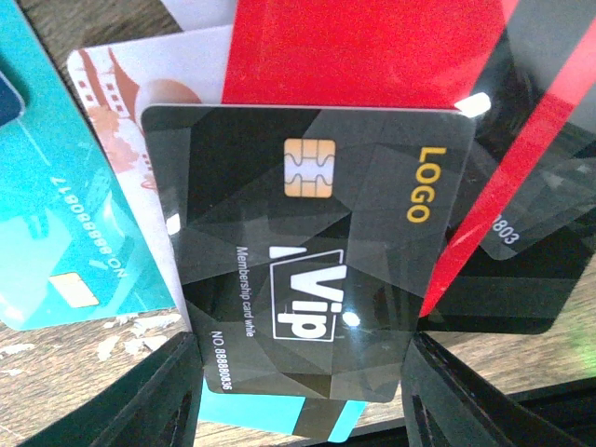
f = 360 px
Question: From where this photo was taken, how far away is pixel <444, 171> in cm? No need to be exact. Spell it out.
Answer: Six centimetres.

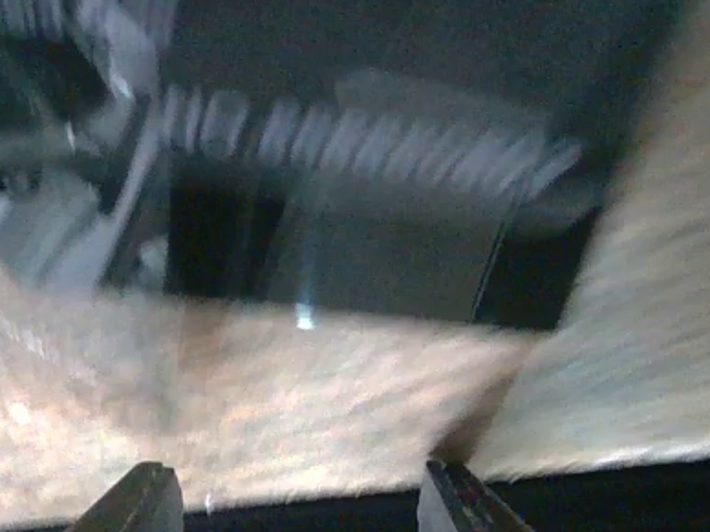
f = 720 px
Question: From where this photo was taken, how far away is pixel <701, 264> in cm? No need to be exact. Spell it out.
Answer: Five centimetres.

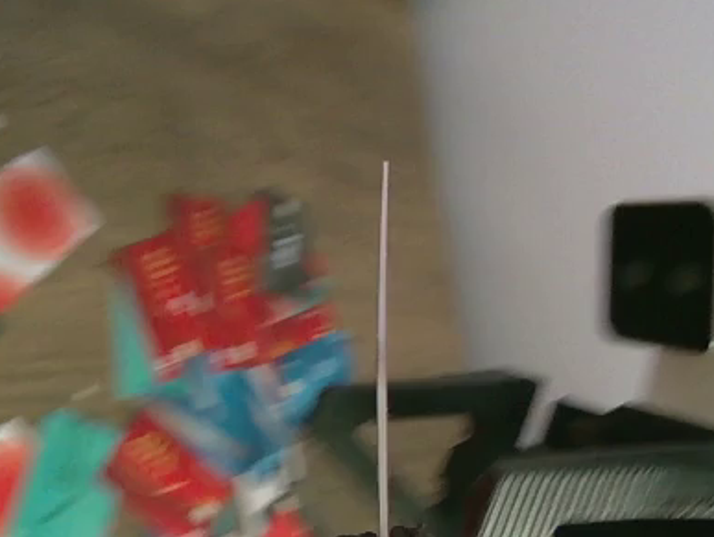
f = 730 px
Question: From where this photo was taken, how far away is pixel <80, 307> in cm? No need to be exact. Spell it out.
Answer: Forty-one centimetres.

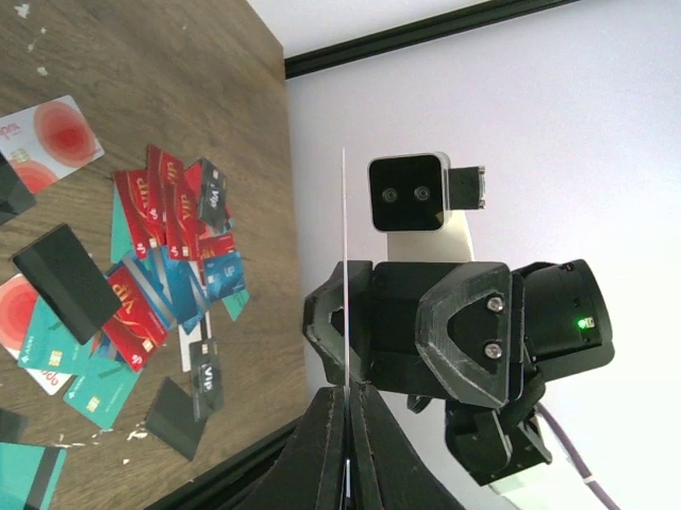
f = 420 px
Question: From where this photo was taken, how far away is pixel <70, 366> in cm? No need to be exact. Spell it out.
Answer: Thirty-two centimetres.

